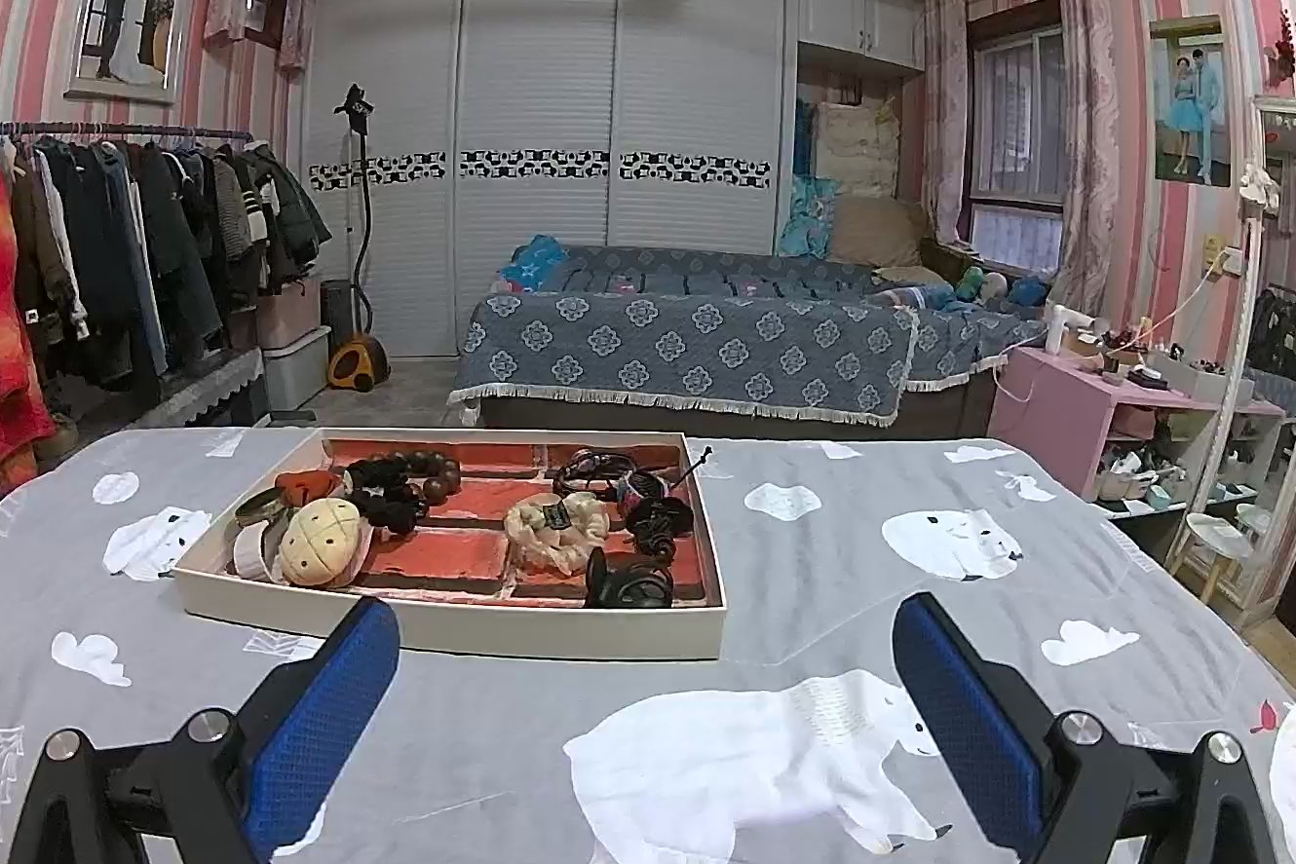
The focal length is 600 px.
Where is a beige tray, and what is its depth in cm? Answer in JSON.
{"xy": [485, 628], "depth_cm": 28.8}
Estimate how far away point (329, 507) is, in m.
0.336
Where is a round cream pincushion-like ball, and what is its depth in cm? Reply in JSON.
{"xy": [318, 549], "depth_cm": 31.7}
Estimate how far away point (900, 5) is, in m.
2.925
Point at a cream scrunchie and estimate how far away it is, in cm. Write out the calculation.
Position in the image: (567, 549)
Edges: (508, 536), (607, 532)
Size in the image = sqrt((607 - 508)^2 + (536 - 532)^2) = 99 px
True size: about 6.2 cm
Depth = focal length * true size / size in the image = 600 * 6.2 / 99 = 37.6 cm
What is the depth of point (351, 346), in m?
3.014
